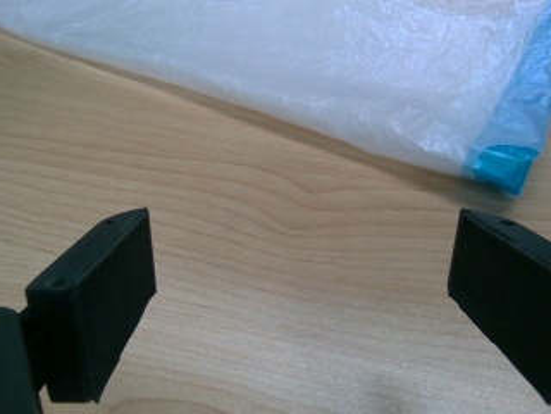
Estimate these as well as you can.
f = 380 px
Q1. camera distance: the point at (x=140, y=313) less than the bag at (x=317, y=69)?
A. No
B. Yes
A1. B. Yes

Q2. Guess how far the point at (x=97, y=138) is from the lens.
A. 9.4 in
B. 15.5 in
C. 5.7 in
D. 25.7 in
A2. A. 9.4 in

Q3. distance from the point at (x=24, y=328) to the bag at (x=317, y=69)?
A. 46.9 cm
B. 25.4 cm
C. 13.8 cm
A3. B. 25.4 cm

